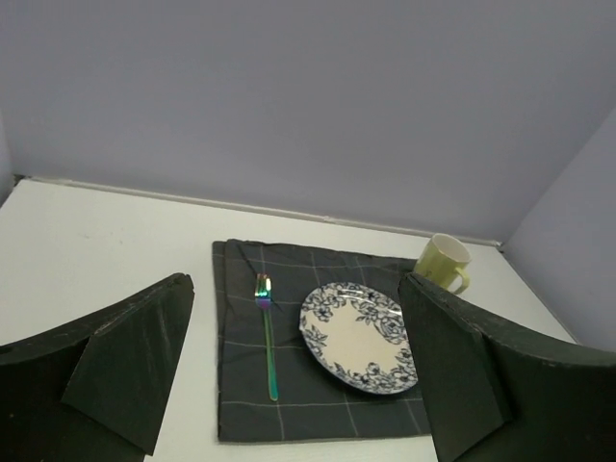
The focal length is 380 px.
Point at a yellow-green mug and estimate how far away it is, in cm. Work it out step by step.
Pixel: (444, 260)
Endpoints: (424, 249), (465, 271)
Size in pixels = sqrt((465 - 424)^2 + (271 - 249)^2) = 47 px
Physical size ≈ 8.3 cm
Distance = focal length * physical size / size in pixels = 380 * 8.3 / 47 = 67.1 cm
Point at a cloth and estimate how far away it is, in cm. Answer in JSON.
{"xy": [318, 406], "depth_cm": 49.2}
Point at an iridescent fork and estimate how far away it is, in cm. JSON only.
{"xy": [264, 284], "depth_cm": 63.0}
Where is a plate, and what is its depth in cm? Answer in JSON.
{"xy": [351, 324], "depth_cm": 62.1}
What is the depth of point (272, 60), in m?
0.642
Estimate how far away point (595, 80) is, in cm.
78.8
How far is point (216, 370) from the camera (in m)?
0.491
